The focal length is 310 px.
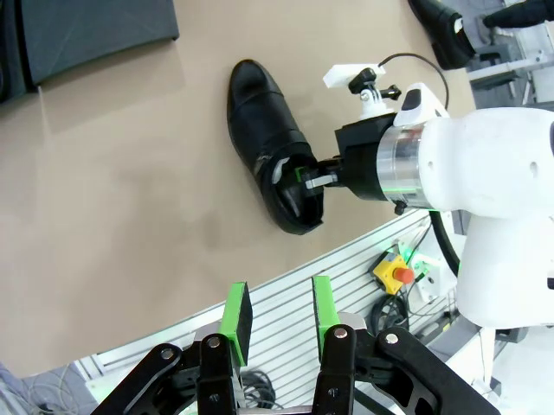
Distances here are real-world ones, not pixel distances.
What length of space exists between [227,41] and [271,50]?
0.077 m

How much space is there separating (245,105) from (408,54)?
42.9cm

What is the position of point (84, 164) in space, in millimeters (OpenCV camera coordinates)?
(-277, -69, 386)

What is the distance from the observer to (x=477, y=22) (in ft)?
7.342

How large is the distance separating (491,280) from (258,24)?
0.501 m

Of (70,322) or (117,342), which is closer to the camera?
(70,322)

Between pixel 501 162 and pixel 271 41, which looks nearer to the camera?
pixel 501 162

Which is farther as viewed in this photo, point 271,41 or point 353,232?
point 353,232

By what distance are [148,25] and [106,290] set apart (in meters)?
0.381

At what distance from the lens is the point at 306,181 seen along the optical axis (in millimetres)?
356

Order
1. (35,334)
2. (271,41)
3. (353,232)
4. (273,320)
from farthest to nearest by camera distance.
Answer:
(273,320) > (353,232) > (271,41) > (35,334)

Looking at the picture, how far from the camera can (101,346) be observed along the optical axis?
0.409 metres

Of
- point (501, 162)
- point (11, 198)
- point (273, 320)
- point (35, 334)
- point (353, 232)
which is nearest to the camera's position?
point (501, 162)

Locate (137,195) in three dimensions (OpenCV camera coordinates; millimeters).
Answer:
(-203, -25, 421)

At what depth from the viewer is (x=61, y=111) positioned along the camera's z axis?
0.363 metres

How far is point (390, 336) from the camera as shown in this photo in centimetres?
9.6

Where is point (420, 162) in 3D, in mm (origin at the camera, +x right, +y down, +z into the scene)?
(117, -41, 239)

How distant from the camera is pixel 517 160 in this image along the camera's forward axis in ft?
0.574

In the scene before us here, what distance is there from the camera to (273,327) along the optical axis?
67.2cm

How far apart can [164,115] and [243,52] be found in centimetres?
16.6

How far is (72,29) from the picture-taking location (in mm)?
296

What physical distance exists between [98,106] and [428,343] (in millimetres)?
1021

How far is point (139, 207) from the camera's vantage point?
1.392 feet
